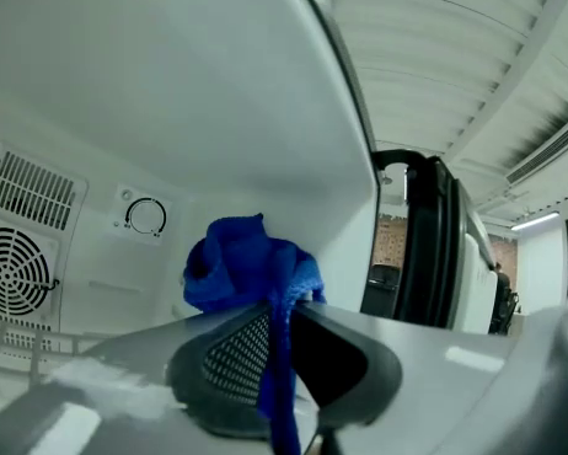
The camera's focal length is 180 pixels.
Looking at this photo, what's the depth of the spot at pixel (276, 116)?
0.063 m

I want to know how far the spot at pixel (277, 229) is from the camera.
0.144 m

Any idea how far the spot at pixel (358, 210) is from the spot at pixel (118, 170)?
0.222 m

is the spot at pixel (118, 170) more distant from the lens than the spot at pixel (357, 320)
Yep

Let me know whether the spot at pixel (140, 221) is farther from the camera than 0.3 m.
Nope

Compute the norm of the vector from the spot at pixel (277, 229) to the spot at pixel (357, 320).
0.085 m

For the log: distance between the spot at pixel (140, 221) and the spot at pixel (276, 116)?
0.192 m

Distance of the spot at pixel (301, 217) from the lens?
0.135 m

